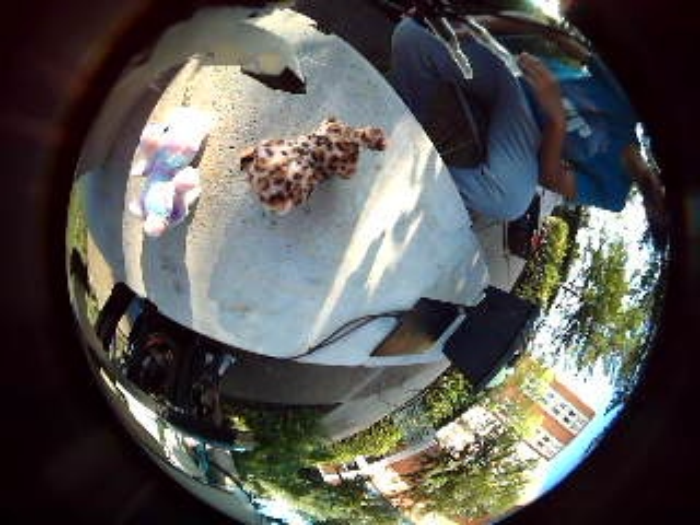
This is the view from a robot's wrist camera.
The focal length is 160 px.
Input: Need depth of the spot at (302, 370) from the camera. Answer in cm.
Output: 110.3 cm
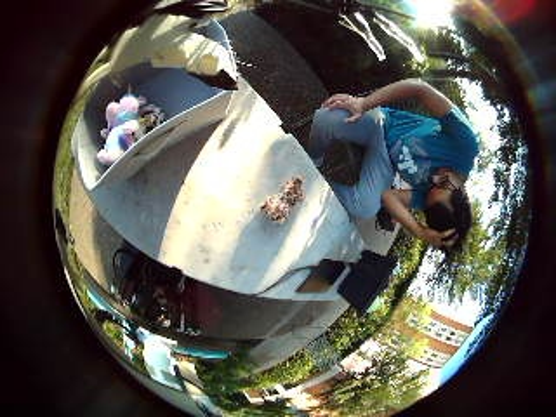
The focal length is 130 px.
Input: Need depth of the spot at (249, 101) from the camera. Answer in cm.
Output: 31.8 cm
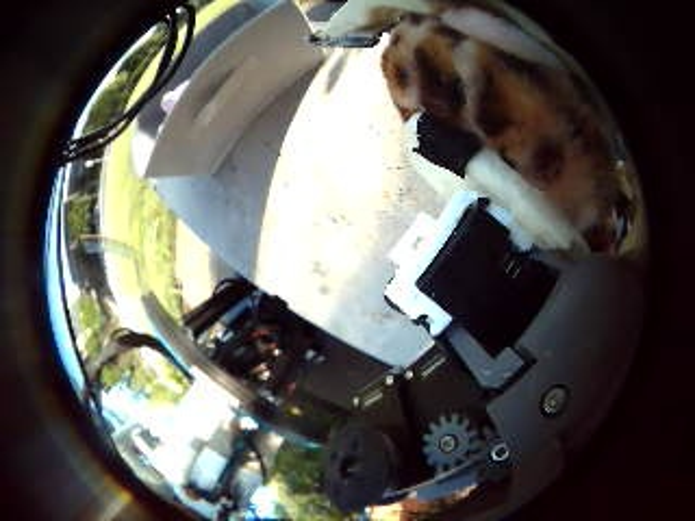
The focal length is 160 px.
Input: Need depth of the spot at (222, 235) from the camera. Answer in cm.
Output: 32.3 cm
